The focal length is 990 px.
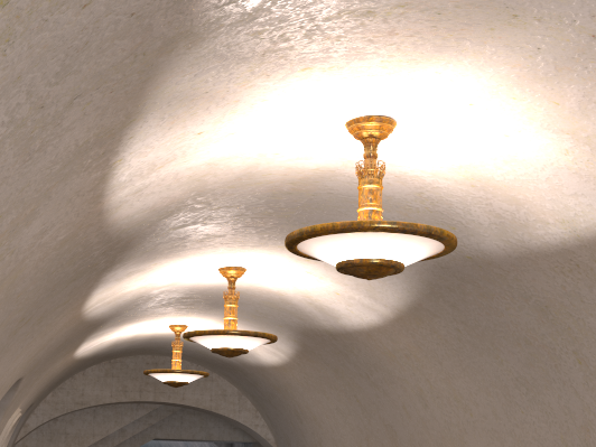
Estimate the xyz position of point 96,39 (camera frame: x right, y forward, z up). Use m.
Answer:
(-0.68, 3.38, 0.62)

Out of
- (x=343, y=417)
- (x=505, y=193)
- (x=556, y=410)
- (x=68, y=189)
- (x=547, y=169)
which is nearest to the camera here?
(x=68, y=189)

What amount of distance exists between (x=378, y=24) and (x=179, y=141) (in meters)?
1.42

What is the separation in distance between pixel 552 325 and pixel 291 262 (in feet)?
9.70

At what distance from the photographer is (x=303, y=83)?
17.2ft

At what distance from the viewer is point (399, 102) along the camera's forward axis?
5740mm

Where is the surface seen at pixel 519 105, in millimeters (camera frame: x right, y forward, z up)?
(1212, 5608, 642)

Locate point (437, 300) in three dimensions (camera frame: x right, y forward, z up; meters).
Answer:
(1.30, 9.34, -0.73)

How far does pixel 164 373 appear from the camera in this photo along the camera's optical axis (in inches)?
577

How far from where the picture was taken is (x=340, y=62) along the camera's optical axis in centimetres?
504

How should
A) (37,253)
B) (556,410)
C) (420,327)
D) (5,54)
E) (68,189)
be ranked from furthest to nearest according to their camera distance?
1. (420,327)
2. (556,410)
3. (37,253)
4. (68,189)
5. (5,54)

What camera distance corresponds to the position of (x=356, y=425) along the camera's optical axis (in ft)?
47.0

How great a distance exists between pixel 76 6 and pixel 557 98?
3.17 meters

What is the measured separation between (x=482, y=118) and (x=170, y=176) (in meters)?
1.93

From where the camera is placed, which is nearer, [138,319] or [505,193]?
[505,193]

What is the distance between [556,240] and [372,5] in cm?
321

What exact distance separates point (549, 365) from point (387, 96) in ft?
12.6

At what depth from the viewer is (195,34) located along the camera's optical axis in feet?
13.1

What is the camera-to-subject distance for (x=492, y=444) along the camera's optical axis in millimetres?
10250

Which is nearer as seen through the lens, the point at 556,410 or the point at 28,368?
the point at 556,410

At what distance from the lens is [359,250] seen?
222 inches

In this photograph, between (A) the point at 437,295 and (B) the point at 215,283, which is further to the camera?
(B) the point at 215,283

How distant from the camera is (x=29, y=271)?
20.0 feet
